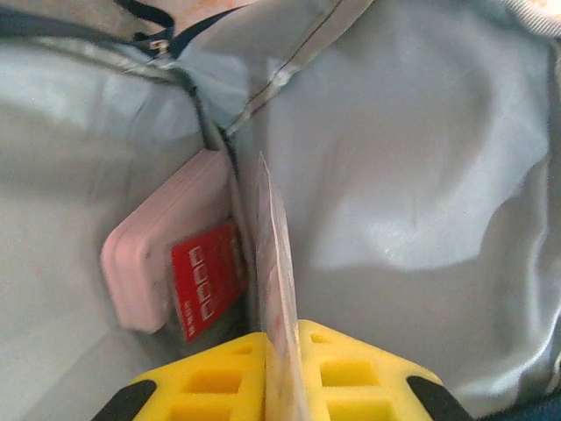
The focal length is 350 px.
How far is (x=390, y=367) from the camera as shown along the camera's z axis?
6.7 cm

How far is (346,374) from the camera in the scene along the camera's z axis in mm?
71

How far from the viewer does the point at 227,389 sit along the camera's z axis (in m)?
0.061

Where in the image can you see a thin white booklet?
[279, 264]

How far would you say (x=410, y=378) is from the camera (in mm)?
62

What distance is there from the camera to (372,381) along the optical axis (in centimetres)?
6.9

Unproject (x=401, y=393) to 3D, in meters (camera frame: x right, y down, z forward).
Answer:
(0.022, 0.031, 0.059)

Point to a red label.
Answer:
(209,279)

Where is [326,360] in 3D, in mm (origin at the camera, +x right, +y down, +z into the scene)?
(10, 30, 70)

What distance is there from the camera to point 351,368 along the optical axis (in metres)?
0.071

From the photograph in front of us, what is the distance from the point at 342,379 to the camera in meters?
0.070

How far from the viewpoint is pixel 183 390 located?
6.4cm
